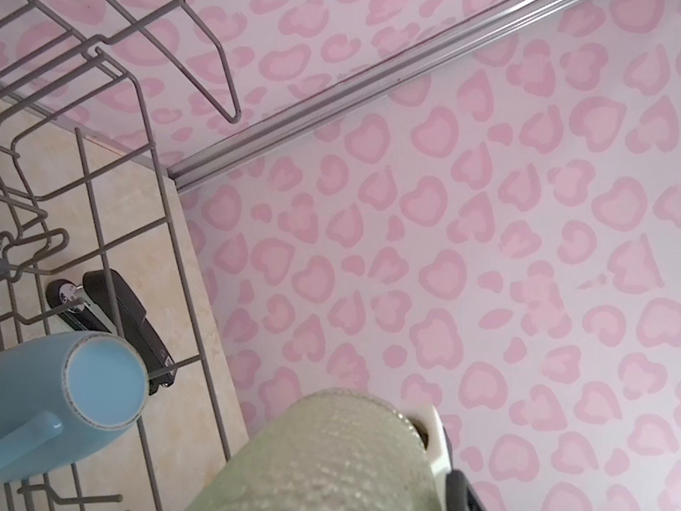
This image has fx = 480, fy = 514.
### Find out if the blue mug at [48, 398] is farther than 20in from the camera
Nope

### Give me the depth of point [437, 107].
Maybe 29.9in.

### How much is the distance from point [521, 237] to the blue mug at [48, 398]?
Around 24.4in, point to point.

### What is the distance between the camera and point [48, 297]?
Looks like 18.8in.

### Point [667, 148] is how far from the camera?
26.5in from the camera.

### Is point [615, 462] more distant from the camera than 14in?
Yep

